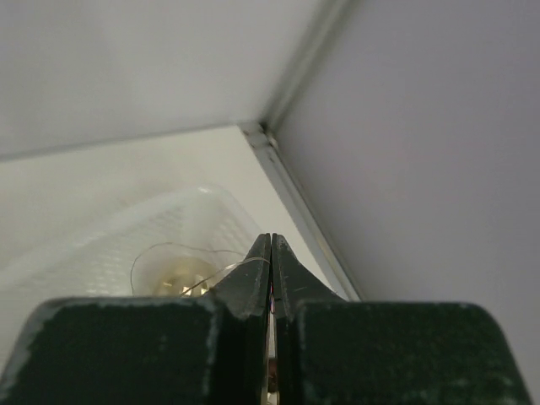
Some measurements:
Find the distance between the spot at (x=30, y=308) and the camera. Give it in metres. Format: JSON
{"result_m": 0.290}
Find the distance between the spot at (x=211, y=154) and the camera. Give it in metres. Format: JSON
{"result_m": 0.519}
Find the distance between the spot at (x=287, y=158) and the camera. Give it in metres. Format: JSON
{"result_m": 0.620}
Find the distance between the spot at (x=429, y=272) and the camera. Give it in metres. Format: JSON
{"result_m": 0.445}
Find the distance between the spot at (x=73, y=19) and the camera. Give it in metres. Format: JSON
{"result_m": 0.312}
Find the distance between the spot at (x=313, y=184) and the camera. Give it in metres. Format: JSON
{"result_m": 0.585}
